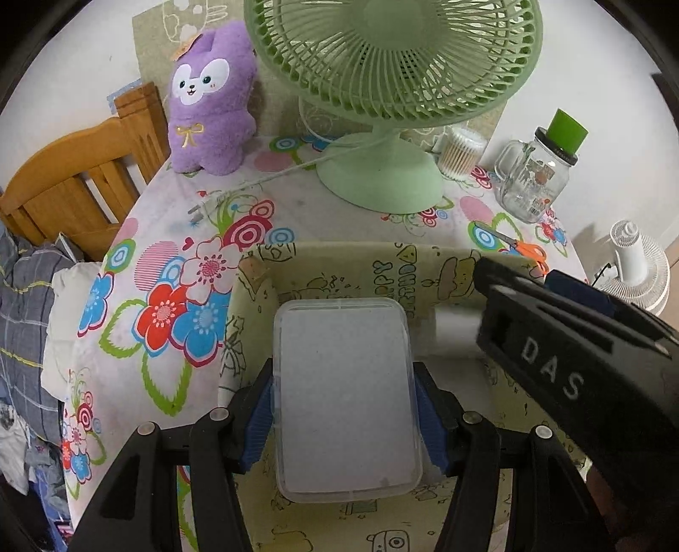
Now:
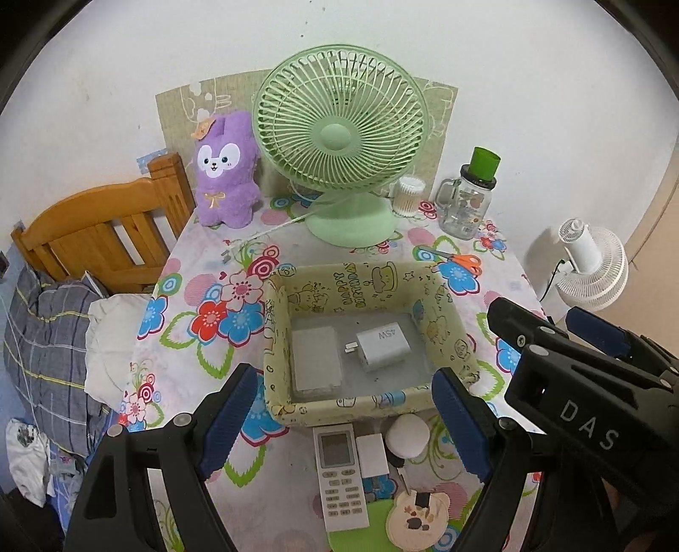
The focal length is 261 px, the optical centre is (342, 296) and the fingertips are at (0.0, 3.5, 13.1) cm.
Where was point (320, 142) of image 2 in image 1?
[362, 23]
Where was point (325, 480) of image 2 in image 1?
out of view
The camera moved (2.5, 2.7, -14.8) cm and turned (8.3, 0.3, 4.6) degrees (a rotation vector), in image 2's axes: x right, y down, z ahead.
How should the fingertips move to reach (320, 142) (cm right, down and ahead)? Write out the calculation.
Match in image 1: (362, 23)
Lens distortion: too large to triangulate
Depth: about 26.1 cm
Right of the camera: about -2.6 cm
Down from the camera: about -17.7 cm
From the fingertips = (right, down, depth) - fingertips = (-2.6, -17.7, 26.1) - (0.0, 3.5, 13.1) = (-2.6, -21.2, 13.0) cm
Between the fingers? no
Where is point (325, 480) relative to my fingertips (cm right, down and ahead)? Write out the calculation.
Match in image 1: out of view, so can't triangulate
Depth: about 21.7 cm
Right of the camera: about -1.7 cm
Down from the camera: about 18.6 cm
From the fingertips = (right, down, depth) - fingertips = (-1.7, 18.6, 21.7) - (0.0, 3.5, 13.1) = (-1.7, 15.1, 8.6) cm
Between the fingers? no
